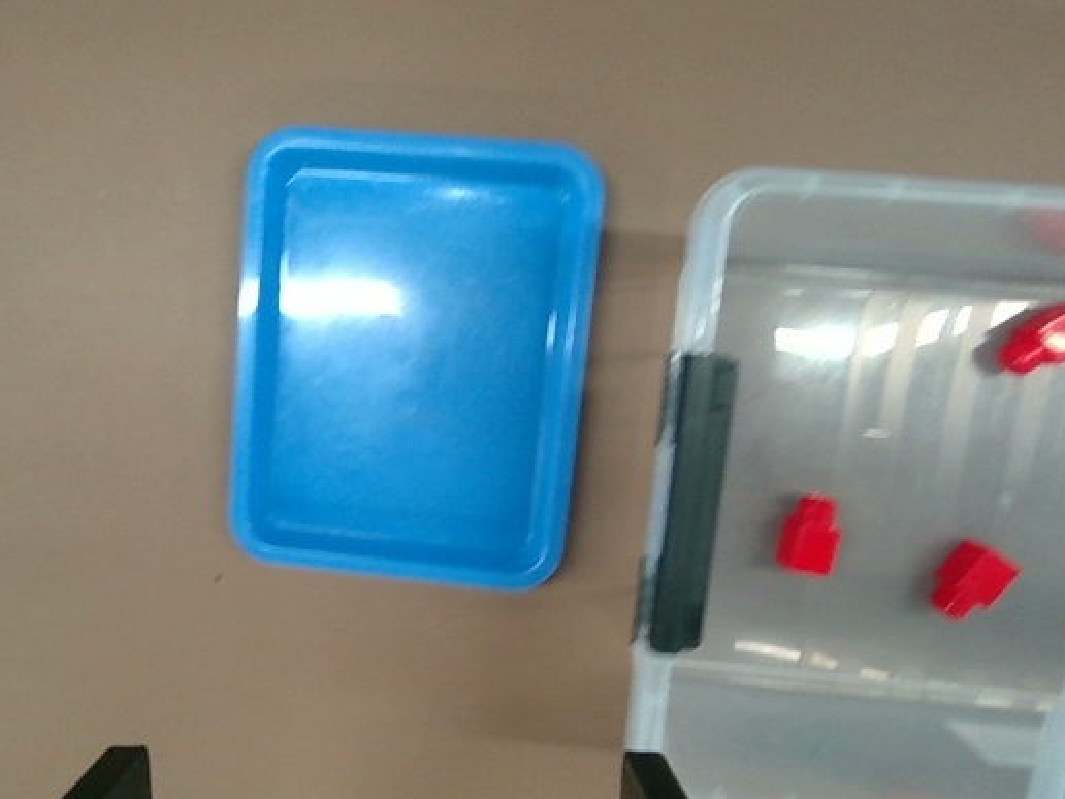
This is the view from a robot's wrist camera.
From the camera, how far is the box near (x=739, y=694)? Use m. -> 0.641 m
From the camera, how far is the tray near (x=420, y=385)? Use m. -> 0.633 m
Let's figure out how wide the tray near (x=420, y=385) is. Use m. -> 0.264 m
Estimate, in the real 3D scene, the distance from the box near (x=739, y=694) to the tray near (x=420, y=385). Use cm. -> 35.7 cm
